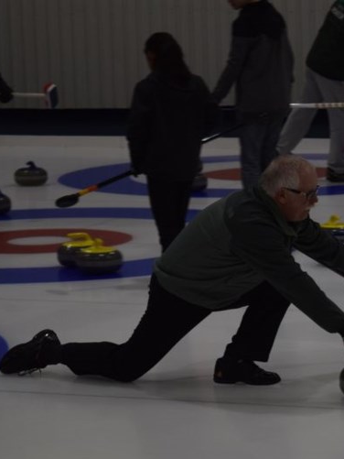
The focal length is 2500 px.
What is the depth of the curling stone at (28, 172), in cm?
2063.2
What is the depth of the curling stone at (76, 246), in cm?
1344.2
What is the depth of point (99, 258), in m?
13.135
